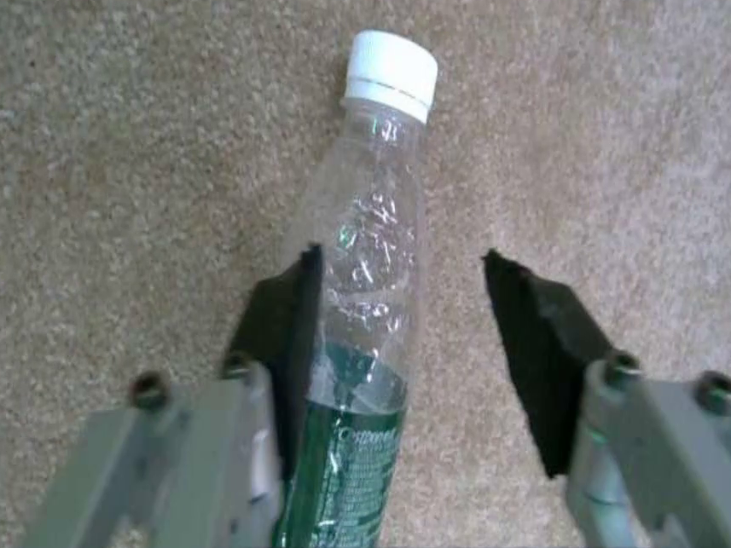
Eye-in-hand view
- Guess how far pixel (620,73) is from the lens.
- Estimated at 22 centimetres.
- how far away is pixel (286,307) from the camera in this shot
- About 10 centimetres.
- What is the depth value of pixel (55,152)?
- That's 13 centimetres.
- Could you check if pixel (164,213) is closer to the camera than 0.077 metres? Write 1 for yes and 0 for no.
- 0
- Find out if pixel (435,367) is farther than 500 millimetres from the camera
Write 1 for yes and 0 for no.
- 0
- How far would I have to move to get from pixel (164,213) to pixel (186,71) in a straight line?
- About 4 centimetres apart.
